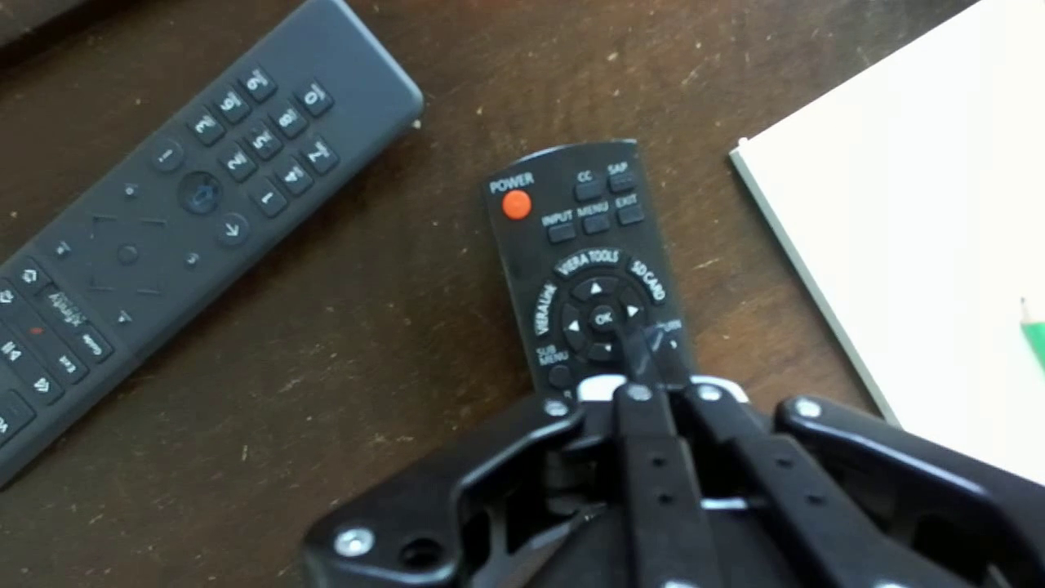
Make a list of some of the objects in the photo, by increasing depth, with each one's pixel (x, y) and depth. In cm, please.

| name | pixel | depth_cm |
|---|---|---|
| black remote control | [148, 247] | 16.7 |
| black remote control | [577, 233] | 17.4 |

